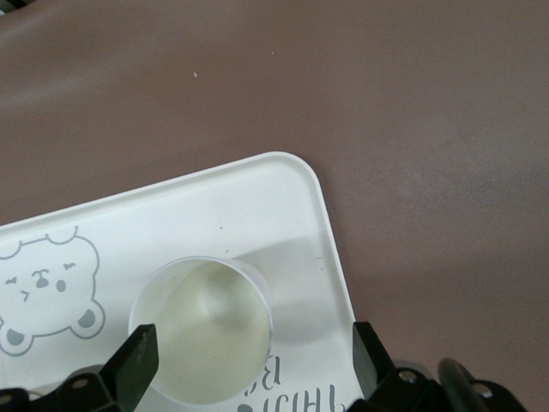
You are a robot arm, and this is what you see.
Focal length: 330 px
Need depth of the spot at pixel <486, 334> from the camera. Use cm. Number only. 23.8
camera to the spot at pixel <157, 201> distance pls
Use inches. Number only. 10.4
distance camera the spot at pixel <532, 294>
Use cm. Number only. 23.7
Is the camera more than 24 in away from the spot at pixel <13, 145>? no
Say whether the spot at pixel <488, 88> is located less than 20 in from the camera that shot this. yes
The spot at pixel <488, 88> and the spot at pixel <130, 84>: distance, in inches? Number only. 11.2
